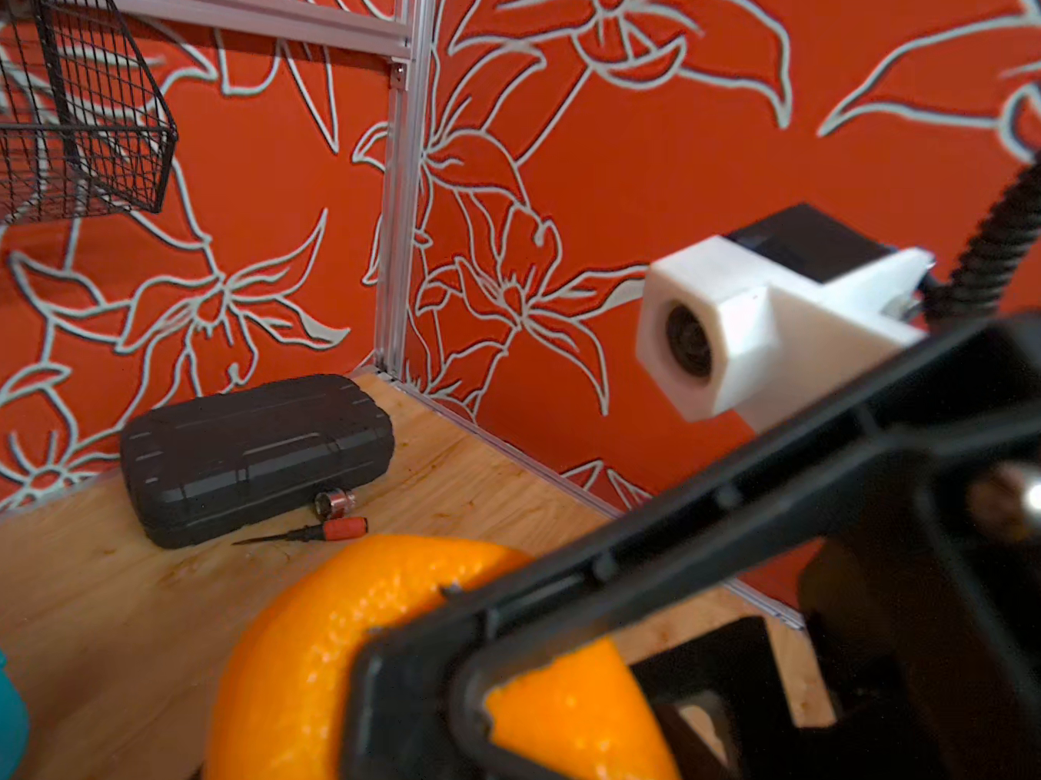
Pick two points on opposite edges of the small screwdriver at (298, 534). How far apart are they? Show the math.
Real size: about 12.5 cm
Opposite edges: (234, 544), (368, 525)
Apparent size = sqrt((368 - 234)^2 + (544 - 525)^2) = 135 px
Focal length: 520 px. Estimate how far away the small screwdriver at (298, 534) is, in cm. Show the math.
Distance = focal length * real size / apparent size = 520 * 12.5 / 135 = 48.1 cm
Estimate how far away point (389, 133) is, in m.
0.67
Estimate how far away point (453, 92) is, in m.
0.62
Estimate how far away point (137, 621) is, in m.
0.41
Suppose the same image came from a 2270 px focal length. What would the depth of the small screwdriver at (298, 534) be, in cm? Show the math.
Distance = focal length * real size / apparent size = 2270 * 12.5 / 135 = 210.2 cm
